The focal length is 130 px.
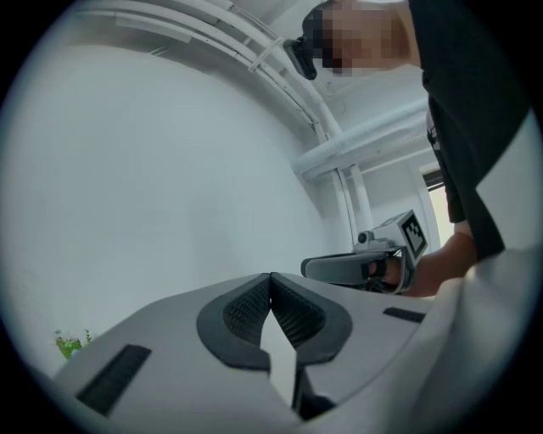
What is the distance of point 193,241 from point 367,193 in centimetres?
152.1

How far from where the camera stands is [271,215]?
0.876 metres

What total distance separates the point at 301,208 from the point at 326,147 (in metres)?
0.603

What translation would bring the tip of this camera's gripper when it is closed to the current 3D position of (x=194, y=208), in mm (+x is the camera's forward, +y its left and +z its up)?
(419, 357, 92)

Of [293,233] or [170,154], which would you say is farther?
[293,233]

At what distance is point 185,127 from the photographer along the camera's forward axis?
1.763 ft

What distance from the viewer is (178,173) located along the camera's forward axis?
0.496 meters

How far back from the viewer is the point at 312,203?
1375 mm

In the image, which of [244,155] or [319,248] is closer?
[244,155]

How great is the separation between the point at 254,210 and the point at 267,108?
49.23 inches

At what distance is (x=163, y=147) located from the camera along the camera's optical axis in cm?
45.1

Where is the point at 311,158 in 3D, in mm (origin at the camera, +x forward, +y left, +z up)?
(1120, -378, 554)

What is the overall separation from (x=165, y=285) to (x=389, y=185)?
5.921ft

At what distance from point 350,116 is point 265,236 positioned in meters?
1.612

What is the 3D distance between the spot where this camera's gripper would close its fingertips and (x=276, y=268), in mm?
744

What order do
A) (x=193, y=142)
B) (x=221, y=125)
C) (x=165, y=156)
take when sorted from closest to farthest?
(x=165, y=156), (x=193, y=142), (x=221, y=125)

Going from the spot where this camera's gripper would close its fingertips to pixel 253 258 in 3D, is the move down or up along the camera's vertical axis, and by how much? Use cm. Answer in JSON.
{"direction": "down", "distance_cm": 18.1}

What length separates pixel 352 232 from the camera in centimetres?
104.4

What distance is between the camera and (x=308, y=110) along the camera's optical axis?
1214 mm

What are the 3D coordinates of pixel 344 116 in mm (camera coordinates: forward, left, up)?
(1145, -851, 1168)

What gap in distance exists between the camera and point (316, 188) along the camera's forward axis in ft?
5.018

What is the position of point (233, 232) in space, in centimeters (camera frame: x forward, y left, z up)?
(64.6, 19.7, -8.4)

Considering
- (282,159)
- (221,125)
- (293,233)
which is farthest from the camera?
(282,159)

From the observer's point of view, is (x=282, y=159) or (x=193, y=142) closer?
(x=193, y=142)

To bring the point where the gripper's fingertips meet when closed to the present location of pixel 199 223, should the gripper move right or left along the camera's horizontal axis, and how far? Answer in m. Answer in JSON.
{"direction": "left", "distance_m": 0.332}

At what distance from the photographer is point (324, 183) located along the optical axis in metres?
1.535

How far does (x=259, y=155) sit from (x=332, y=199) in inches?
40.25
